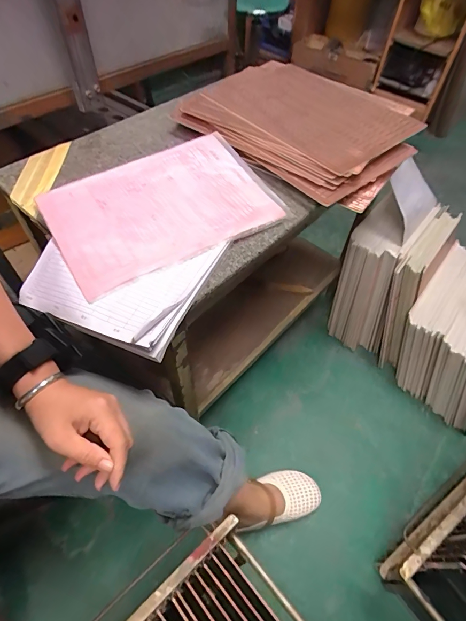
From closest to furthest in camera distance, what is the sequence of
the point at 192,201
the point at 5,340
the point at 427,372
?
the point at 5,340, the point at 192,201, the point at 427,372

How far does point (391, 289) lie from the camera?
0.797m

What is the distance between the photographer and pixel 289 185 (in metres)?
0.548

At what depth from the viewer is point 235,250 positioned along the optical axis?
0.479m

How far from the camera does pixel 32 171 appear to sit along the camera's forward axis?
0.555 m

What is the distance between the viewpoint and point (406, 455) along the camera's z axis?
2.679ft

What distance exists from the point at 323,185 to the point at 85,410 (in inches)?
17.28

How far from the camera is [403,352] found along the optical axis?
0.857 metres

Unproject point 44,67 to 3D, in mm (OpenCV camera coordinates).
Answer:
(-280, -361, 522)

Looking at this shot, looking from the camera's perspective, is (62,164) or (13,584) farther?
(13,584)

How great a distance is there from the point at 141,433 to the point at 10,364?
151 millimetres

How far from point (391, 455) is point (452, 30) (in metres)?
1.898

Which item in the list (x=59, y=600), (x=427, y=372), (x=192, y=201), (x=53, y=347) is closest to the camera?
(x=53, y=347)

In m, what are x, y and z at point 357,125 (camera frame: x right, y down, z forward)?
(0.212, -0.314, 0.597)

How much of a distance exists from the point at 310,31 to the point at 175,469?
1940 millimetres

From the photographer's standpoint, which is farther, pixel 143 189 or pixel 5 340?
pixel 143 189

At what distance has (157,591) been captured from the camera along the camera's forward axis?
0.497 m

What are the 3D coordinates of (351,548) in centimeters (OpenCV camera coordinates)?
(23.6, 47.2, 69.8)

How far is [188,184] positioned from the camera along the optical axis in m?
0.531

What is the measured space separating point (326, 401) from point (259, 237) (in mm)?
568

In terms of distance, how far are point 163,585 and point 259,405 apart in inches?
17.29

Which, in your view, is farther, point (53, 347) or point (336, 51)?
point (336, 51)

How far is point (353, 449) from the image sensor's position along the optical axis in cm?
82.7
